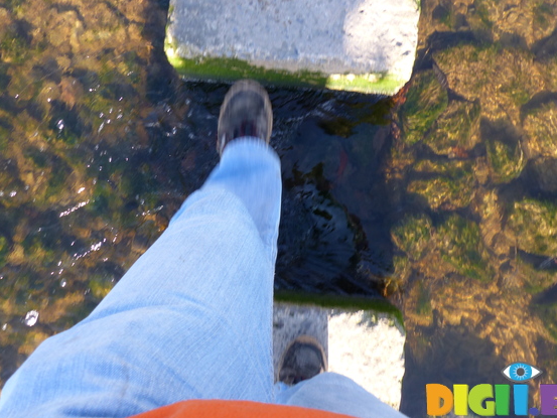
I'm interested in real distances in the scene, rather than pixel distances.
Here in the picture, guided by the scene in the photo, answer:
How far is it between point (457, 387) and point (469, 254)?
2.27 feet

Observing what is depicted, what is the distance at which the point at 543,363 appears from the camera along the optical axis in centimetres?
214

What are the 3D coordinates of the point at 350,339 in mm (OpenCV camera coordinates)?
(334, 611, 1920)

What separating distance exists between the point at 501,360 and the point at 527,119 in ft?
4.14

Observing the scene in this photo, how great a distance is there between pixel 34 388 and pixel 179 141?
1.38 m

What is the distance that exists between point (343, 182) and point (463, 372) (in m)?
1.17

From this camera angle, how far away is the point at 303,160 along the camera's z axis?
2063 mm

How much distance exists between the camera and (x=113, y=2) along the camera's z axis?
6.67 ft

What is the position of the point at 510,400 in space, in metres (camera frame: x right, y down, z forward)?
(1.21, 1.00, 2.16)

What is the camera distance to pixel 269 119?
1.93m

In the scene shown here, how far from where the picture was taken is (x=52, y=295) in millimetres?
2080

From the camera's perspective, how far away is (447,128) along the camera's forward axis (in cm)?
208

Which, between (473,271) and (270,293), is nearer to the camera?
(270,293)

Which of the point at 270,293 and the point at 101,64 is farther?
the point at 101,64

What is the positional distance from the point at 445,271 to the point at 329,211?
68 cm

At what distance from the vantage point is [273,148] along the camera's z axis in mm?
2065

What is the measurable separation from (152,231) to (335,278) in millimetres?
959

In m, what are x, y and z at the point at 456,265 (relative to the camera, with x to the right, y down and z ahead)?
(0.92, 0.29, 2.11)

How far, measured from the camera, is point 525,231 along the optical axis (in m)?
2.11

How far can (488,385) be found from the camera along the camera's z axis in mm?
2157

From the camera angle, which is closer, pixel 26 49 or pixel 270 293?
pixel 270 293
